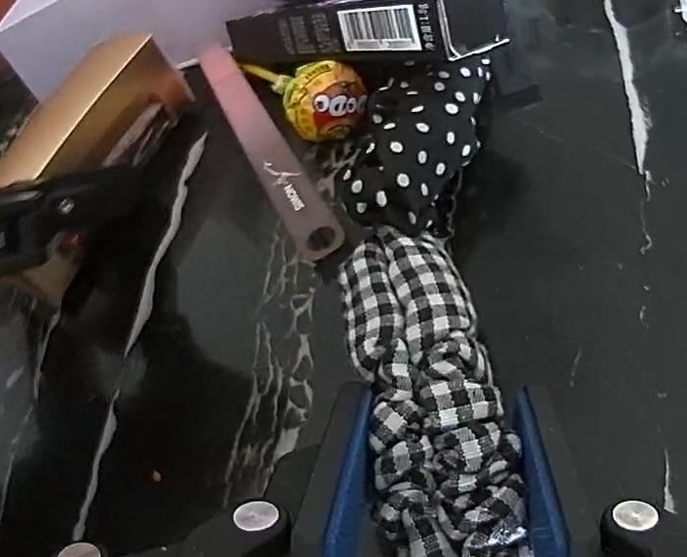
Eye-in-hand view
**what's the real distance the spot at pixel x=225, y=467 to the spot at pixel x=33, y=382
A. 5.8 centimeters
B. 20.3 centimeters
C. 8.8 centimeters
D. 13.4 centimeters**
C. 8.8 centimeters

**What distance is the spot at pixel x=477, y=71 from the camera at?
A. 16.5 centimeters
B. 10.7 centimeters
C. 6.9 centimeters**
A. 16.5 centimeters

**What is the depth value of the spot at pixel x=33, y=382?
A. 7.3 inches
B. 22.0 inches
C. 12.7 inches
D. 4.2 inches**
A. 7.3 inches

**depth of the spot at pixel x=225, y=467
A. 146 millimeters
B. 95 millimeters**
A. 146 millimeters

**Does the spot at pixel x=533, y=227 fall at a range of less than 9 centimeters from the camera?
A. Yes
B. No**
B. No

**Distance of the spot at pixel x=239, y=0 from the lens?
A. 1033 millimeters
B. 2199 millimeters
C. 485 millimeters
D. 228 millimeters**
D. 228 millimeters

